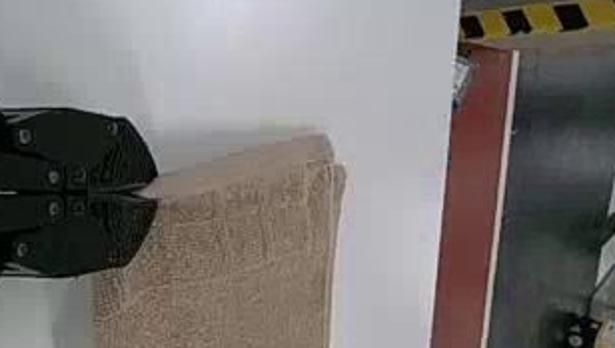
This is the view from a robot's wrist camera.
Relative to the camera, the spot at pixel [68, 19] sits at a depth of 0.6 ft.
From where the picture was taken, the spot at pixel [600, 65] is about 13.6 ft away.
Judging by eye, the spot at pixel [576, 185] is 13.5 ft from the camera.
From where the picture was taken, the spot at pixel [524, 89] is about 9.3 ft away.
The estimated depth of the spot at pixel [478, 103] from the camera is 7.7 ft.
The depth of the spot at pixel [330, 77] is 1.0 ft.
The 3D distance between the spot at pixel [600, 65] and the spot at pixel [68, 19] comes to 16.4 ft.
